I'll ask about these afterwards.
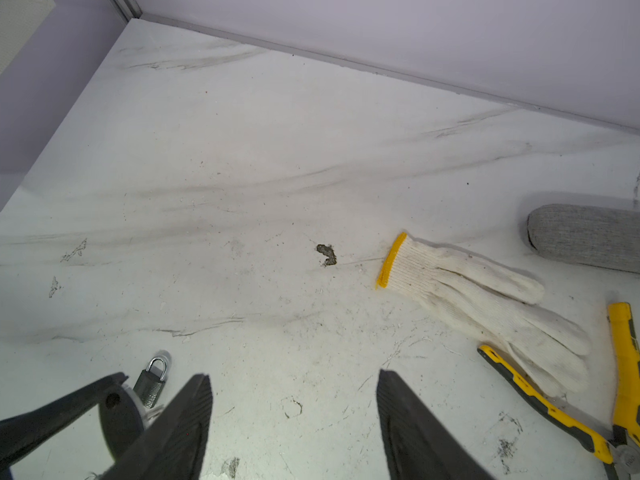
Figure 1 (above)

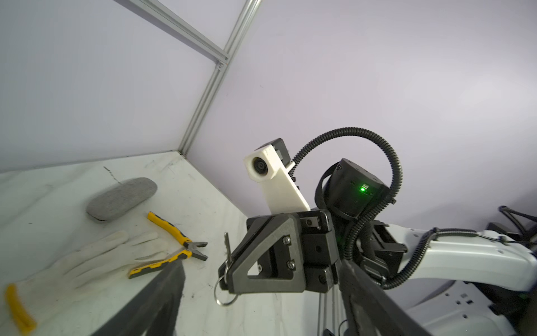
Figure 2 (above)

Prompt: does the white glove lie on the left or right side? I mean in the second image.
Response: Left

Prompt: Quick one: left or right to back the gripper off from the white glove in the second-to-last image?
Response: Left

